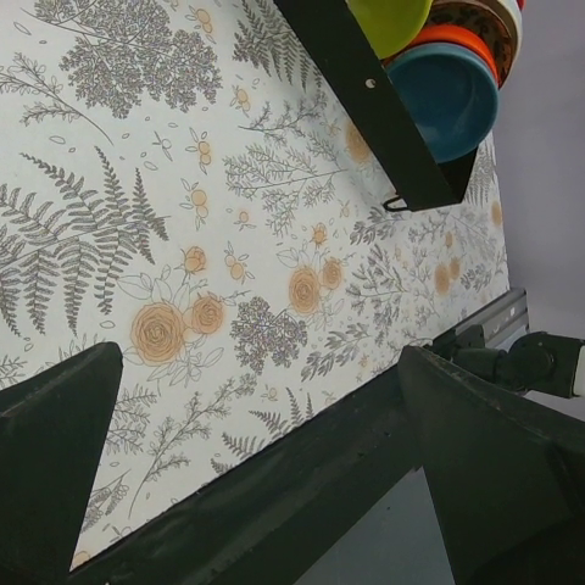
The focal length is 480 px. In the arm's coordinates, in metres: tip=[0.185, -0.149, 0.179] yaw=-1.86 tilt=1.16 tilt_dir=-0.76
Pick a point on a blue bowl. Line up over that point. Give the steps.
Blue bowl: pixel (445, 84)
Going straight down, the gripper lands at: (51, 346)
Gap right in the picture ≈ 0.295 m
Gap up in the picture ≈ 0.229 m
Picture right, in the arm's axes = (cos(yaw), sin(yaw)) = (cos(-1.86), sin(-1.86)) = (-0.285, -0.958)
Picture up, in the arm's axes = (-sin(yaw), cos(yaw)) = (0.958, -0.285)
Move = gap right × picture right + gap up × picture up = 0.295 × (-0.285, -0.958) + 0.229 × (0.958, -0.285) = (0.135, -0.348) m
Goal = tip + move = (0.185, -0.149) + (0.135, -0.348) = (0.320, -0.497) m
Distance to move = √(0.135² + (-0.348)²) = 0.373 m
Lined up before moving (within 0.02 m)? 0.373 ≥ 0.02, so no
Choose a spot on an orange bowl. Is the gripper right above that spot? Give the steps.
Orange bowl: pixel (439, 33)
Going straight down, the gripper lands at: (51, 346)
Gap right in the picture ≈ 0.273 m
Gap up in the picture ≈ 0.264 m
Picture right, in the arm's axes = (cos(yaw), sin(yaw)) = (cos(-1.86), sin(-1.86)) = (-0.285, -0.958)
Picture up, in the arm's axes = (-sin(yaw), cos(yaw)) = (0.958, -0.285)
Move = gap right × picture right + gap up × picture up = 0.273 × (-0.285, -0.958) + 0.264 × (0.958, -0.285) = (0.175, -0.337) m
Goal = tip + move = (0.185, -0.149) + (0.175, -0.337) = (0.360, -0.486) m
Distance to move = √(0.175² + (-0.337)²) = 0.380 m
Lined up (within 0.02 m)? 0.380 ≥ 0.02, so no
